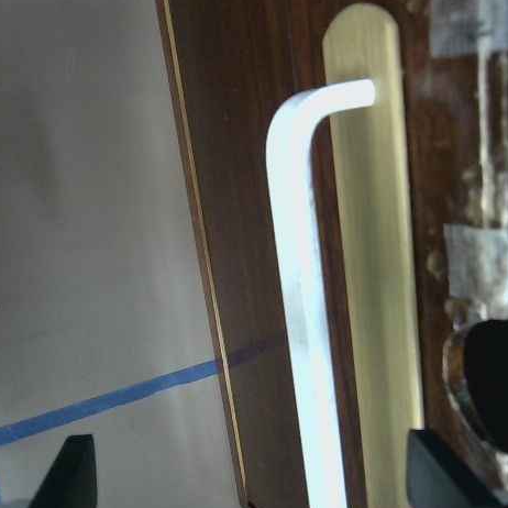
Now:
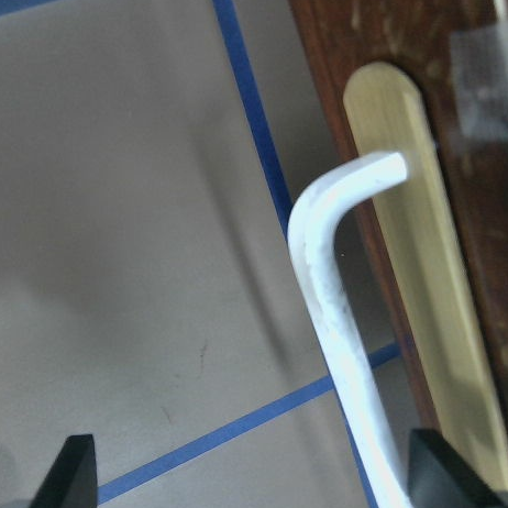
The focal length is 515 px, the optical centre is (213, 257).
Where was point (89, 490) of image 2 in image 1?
on the gripper
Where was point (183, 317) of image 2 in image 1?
out of view
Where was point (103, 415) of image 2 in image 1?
out of view
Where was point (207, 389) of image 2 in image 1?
out of view
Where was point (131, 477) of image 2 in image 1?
out of view
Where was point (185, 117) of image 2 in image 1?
out of view
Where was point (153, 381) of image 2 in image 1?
out of view
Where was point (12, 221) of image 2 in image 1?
out of view
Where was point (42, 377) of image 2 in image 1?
out of view
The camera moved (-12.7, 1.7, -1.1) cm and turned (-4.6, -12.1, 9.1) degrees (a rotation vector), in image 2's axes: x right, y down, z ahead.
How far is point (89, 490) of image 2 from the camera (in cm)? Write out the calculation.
Match in image 1: it moves with the camera, so can't triangulate
Estimated depth ≈ 13.1 cm
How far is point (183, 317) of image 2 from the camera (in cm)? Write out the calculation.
Match in image 1: out of view, so can't triangulate
Estimated depth ≈ 28.6 cm
